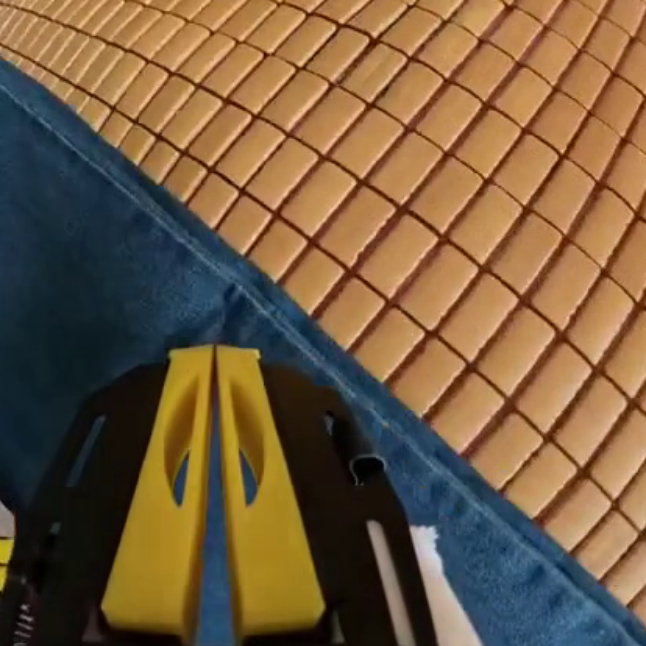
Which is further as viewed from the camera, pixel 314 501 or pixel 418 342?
pixel 418 342

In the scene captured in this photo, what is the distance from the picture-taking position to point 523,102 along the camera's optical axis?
0.733 feet

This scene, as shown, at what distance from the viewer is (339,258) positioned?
0.221 m

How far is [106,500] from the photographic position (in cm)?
6.6

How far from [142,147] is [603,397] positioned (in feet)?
0.959

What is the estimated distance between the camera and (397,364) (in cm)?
21.0

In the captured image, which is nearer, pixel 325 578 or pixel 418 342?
pixel 325 578

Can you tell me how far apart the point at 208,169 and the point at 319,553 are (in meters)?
0.222

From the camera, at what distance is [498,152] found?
22.1cm

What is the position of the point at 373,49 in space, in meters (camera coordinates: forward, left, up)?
(0.236, -0.037, 0.160)

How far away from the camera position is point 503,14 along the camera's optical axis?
23.4 cm

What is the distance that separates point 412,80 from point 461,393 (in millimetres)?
170

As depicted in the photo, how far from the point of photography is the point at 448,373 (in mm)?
207

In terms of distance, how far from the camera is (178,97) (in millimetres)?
248

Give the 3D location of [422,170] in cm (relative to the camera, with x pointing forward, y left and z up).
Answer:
(22.3, -5.3, 7.8)

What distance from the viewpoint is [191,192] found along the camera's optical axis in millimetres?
236

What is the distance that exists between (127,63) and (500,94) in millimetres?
242

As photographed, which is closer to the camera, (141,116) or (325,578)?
(325,578)

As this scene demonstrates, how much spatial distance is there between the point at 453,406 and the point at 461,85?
0.173m

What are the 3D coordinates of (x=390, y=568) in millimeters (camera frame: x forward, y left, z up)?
(66, -13, -39)

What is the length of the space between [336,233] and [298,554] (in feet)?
0.583
